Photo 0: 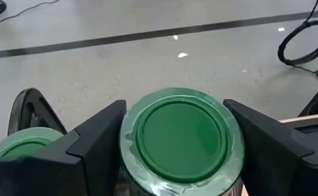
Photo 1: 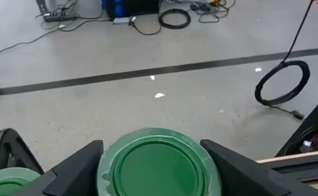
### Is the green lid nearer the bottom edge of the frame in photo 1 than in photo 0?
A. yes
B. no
A

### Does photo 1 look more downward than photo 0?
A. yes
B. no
B

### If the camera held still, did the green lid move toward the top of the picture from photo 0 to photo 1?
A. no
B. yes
A

